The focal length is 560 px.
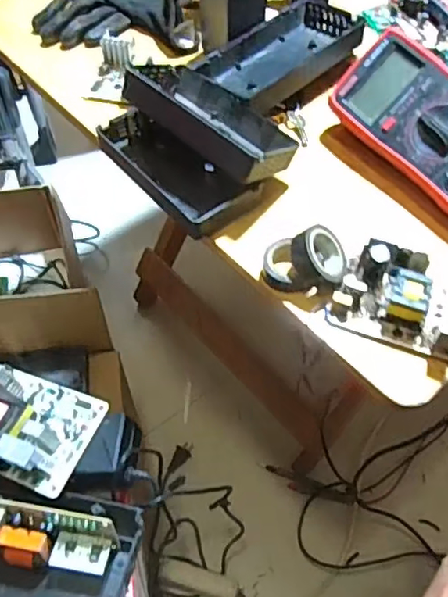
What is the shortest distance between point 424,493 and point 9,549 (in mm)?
647

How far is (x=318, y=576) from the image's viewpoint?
0.838 m

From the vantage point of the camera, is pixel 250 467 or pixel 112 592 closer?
pixel 112 592

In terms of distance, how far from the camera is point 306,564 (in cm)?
84.6

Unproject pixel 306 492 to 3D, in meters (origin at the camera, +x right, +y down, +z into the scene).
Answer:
(0.133, 0.313, 0.885)

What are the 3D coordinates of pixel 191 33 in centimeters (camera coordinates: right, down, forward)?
(-3.4, -28.8, 62.9)

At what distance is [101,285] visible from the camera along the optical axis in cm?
121.7

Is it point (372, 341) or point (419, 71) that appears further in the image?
point (419, 71)

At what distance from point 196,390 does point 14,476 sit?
17.61 inches

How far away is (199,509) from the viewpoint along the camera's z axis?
2.907 ft

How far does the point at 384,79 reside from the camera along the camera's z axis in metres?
0.515

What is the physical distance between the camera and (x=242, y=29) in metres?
0.580

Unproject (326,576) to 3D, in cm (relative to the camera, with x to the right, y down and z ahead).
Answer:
(15.8, 42.7, 83.8)

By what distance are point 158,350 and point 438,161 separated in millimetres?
705

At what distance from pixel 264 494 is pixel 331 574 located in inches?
6.18

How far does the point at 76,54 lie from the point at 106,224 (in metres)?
0.481

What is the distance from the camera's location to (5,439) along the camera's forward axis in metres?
0.574

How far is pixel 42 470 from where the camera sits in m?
0.583

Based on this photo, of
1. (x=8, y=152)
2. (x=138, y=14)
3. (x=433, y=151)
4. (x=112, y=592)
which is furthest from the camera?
(x=8, y=152)

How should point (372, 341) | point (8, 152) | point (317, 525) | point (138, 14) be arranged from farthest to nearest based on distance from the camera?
1. point (8, 152)
2. point (317, 525)
3. point (138, 14)
4. point (372, 341)

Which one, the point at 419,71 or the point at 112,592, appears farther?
the point at 112,592

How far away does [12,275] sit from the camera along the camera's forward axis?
1.083 m

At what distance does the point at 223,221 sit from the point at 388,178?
0.551 feet
